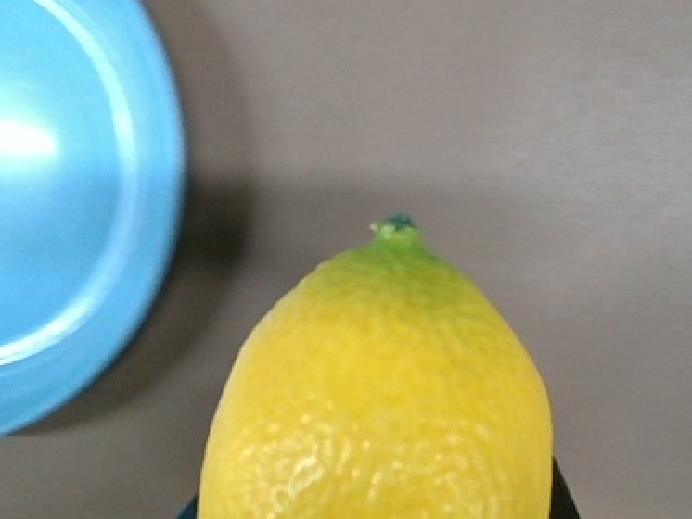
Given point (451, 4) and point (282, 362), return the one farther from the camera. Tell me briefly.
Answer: I think point (451, 4).
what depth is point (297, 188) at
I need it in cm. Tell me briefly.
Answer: The camera is 26.0 cm from point (297, 188).
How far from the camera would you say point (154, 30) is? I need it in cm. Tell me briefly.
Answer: 26.4 cm or so.
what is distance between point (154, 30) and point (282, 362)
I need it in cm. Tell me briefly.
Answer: Looks like 18.7 cm.
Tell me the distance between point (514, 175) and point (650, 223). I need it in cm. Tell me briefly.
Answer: Around 5.0 cm, point to point.
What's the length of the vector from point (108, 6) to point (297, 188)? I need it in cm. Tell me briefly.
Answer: Roughly 8.8 cm in a straight line.
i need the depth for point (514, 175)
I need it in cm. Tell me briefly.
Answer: Maybe 24.5 cm.
